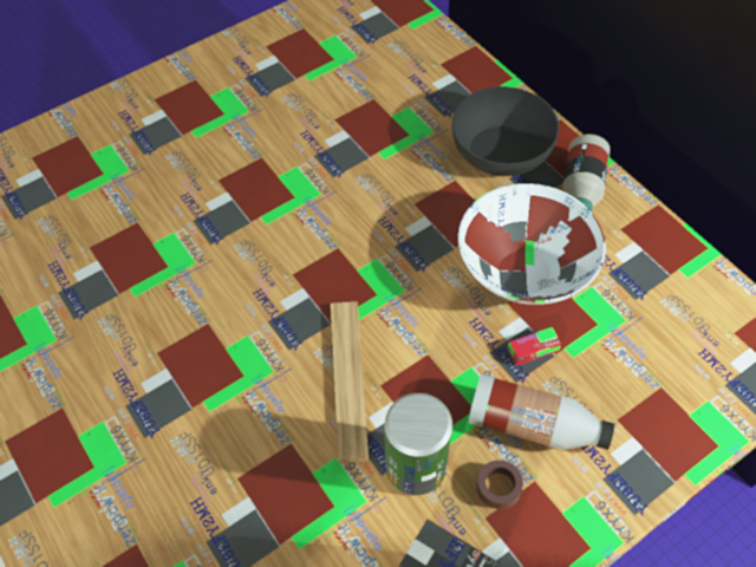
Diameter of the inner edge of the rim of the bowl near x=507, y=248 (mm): 168
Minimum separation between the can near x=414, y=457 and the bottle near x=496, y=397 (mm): 39
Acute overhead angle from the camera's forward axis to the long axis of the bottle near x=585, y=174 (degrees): 16
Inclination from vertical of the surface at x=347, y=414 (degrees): 90
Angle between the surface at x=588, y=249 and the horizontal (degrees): 56
